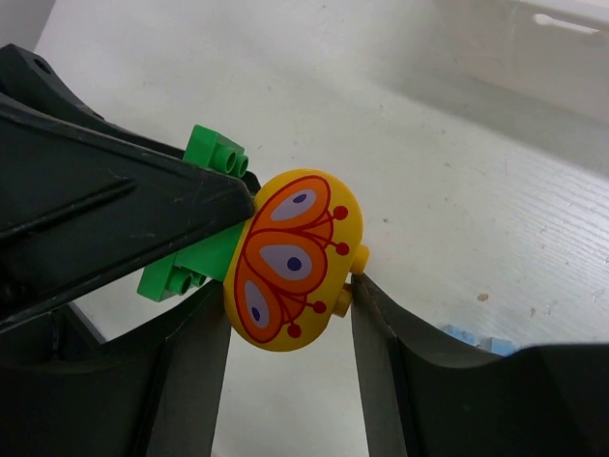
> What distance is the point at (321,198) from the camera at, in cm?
It's roughly 12.1 cm from the lens.
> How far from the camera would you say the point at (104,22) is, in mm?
Around 383 mm.
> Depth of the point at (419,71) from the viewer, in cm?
23.7 cm, roughly.
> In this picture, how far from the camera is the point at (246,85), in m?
Around 0.296 m.
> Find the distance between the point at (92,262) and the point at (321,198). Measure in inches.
Around 2.8 in.
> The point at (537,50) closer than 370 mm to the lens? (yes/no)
Yes.
